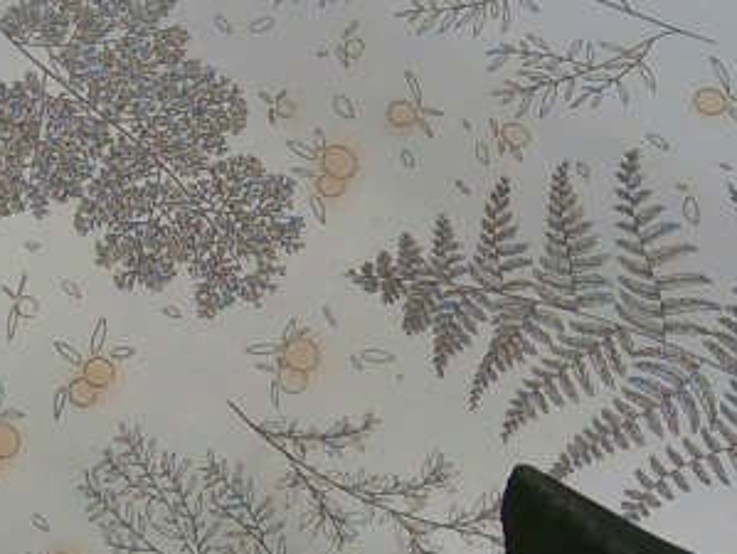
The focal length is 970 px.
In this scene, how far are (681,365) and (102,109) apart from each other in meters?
0.189

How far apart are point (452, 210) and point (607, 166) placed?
46 millimetres

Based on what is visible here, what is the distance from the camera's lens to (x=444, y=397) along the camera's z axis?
0.917 feet

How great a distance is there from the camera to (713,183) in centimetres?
29.5

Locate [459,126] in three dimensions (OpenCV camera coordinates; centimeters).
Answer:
(2.6, -4.4, 30.1)

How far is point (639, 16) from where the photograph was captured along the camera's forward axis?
30.9 centimetres

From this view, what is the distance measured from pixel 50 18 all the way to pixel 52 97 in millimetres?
28

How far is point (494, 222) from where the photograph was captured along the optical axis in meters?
0.293

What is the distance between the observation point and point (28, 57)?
1.015 ft

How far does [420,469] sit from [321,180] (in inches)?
3.57

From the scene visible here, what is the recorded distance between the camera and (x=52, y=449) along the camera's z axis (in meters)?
0.276

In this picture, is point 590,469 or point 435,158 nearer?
point 590,469

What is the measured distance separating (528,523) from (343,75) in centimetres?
19.6

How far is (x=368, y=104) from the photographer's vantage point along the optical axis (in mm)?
303

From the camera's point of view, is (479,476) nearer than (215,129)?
Yes

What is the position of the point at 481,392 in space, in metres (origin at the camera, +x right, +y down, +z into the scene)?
(0.031, 0.033, 0.280)

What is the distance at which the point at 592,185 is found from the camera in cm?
29.5

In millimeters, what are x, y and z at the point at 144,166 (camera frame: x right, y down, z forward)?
(-70, -35, 299)

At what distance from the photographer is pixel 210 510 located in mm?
272

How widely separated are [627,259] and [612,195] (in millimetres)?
19
